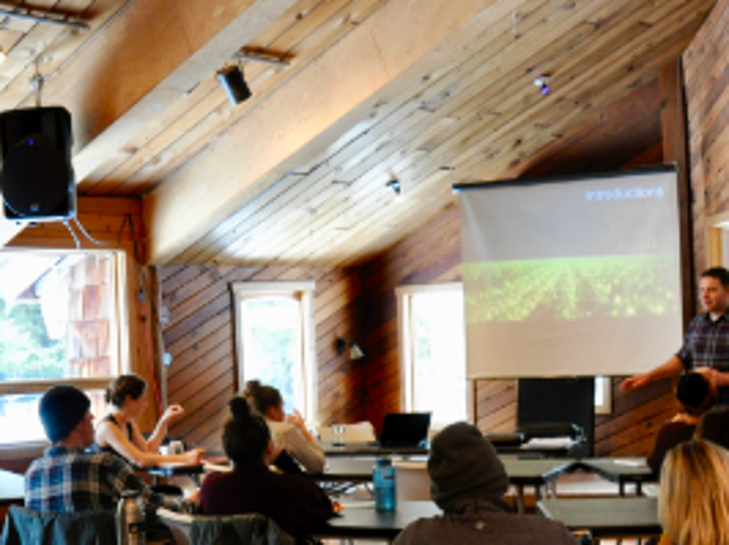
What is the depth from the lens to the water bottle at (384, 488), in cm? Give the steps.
Edges: (383, 457), (385, 512)
Real size across the line of sight ≈ 21.3 cm
Size in the image = √((385 − 383)² + (512 − 457)²) = 55 px
Focal length ≈ 1310 px
Distance = focal length × real size ÷ size in the image = 1310 × 21.3 ÷ 55 = 507.3 cm
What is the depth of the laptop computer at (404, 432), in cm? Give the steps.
Edges: (380, 429), (429, 429)
Real size across the line of sight ≈ 32.3 cm
Size in the image = 429 − 380 = 49 px
Distance = focal length × real size ÷ size in the image = 1310 × 32.3 ÷ 49 = 863.5 cm
